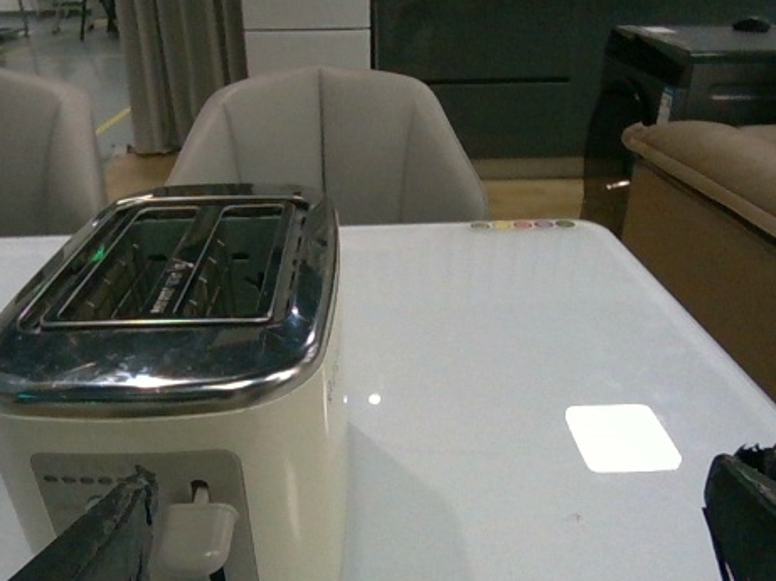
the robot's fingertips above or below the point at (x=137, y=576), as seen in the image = above
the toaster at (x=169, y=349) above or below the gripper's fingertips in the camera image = above
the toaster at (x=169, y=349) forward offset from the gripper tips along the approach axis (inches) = 5.9
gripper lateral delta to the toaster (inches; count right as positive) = -3.1
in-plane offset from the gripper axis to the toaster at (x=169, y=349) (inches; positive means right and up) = -3.1, -2.8
